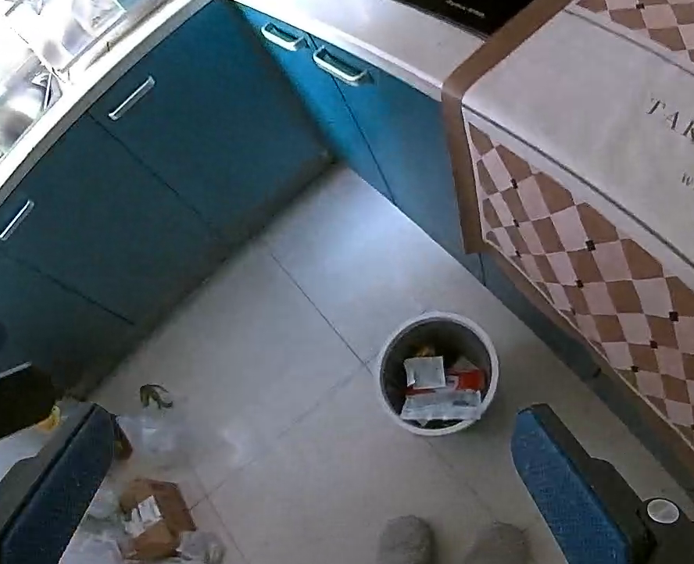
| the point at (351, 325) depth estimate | 1359 mm |
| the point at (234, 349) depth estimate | 1449 mm |
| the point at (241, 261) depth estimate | 1584 mm |
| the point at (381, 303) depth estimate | 1353 mm |
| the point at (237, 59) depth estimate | 1118 mm |
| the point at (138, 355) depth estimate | 1560 mm |
